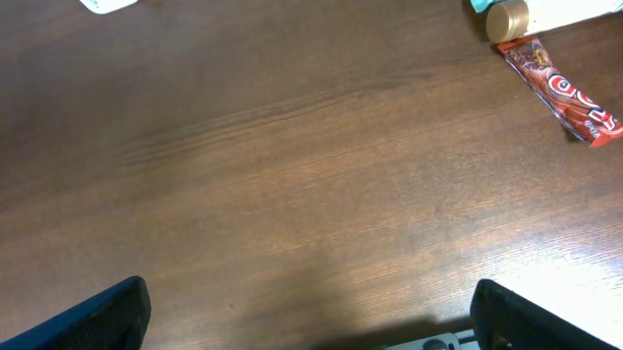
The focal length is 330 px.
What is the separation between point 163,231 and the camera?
47.4 centimetres

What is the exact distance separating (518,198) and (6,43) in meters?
0.86

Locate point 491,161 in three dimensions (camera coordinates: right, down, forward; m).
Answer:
(0.234, -0.018, 0.430)

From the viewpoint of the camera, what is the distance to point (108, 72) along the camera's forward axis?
0.54 m

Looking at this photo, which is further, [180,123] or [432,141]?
[180,123]

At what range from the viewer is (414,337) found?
0.40 meters

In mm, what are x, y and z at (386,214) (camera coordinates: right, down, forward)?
(98, 52, 436)

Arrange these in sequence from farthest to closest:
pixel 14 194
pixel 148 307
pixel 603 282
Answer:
pixel 14 194 > pixel 603 282 > pixel 148 307

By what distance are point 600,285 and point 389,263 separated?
0.24 metres

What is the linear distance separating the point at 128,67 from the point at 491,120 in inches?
21.94

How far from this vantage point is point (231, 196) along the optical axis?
18.49 inches

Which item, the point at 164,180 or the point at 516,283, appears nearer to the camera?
the point at 516,283

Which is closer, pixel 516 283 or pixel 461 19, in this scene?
pixel 516 283

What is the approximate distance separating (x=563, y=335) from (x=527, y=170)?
42.6 cm

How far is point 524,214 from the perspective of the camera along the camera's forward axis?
0.41 meters

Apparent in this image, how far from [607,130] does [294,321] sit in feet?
1.46

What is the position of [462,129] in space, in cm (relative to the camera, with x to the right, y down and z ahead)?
(20.3, -6.1, 44.3)

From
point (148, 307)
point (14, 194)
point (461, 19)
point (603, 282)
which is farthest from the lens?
point (14, 194)

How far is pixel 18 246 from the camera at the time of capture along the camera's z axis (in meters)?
0.50

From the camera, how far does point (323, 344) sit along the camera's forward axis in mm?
416

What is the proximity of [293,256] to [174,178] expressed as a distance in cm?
21.2

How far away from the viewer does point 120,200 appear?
0.49m

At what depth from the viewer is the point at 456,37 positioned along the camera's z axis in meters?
0.47
